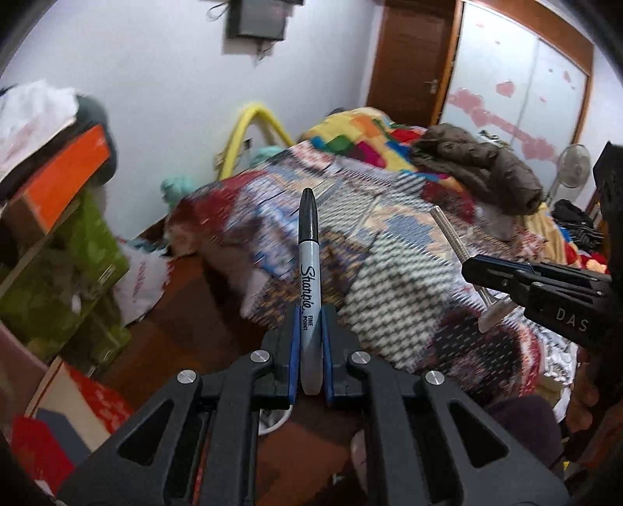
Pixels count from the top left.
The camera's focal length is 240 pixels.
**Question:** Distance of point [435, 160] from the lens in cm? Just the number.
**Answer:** 78.7

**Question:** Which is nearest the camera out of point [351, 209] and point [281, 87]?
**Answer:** point [351, 209]

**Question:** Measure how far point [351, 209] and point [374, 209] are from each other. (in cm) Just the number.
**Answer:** 6.7

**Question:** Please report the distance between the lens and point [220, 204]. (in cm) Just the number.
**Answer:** 50.8

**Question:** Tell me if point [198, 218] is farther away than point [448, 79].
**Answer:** no

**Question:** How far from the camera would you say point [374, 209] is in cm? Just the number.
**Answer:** 59.9

